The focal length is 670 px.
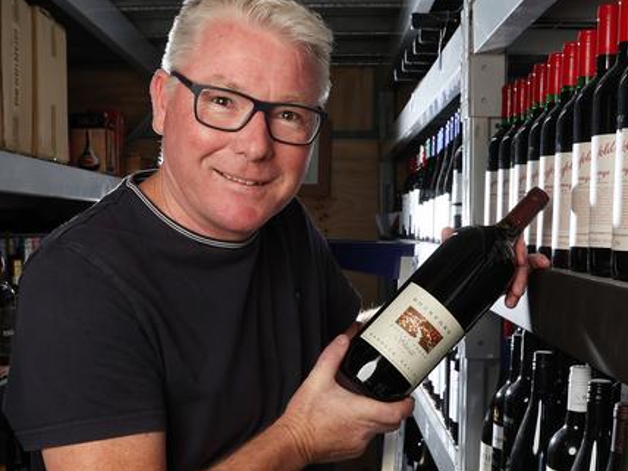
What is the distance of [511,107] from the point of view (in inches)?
49.8

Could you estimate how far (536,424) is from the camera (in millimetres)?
1344

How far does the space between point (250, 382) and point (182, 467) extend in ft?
0.55

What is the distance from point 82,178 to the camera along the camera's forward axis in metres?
2.37

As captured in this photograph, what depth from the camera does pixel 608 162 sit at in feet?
2.55

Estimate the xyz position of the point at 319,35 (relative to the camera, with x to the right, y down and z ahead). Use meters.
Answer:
(0.01, -0.30, 1.02)

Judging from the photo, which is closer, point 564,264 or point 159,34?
point 564,264

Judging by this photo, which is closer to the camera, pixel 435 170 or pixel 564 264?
pixel 564 264

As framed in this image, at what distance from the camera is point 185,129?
1.02 metres

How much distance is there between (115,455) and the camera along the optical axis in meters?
0.84

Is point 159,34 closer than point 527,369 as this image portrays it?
No

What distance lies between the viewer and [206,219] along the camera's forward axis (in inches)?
41.7

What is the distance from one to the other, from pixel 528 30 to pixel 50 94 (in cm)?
158

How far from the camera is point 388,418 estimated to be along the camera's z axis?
3.19ft

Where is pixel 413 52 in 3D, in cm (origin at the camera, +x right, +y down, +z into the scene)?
(35, -66, 238)

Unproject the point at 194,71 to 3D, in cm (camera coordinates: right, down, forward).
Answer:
(-18, -25, 100)

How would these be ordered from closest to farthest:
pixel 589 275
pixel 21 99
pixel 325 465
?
pixel 589 275
pixel 325 465
pixel 21 99

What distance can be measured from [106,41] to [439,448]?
73.5 inches

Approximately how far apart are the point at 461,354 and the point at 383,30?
186 cm

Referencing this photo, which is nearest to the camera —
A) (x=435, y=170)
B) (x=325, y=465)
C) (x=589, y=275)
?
(x=589, y=275)

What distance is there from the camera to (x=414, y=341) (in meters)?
0.86

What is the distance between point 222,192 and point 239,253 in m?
0.14

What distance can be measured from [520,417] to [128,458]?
88 cm
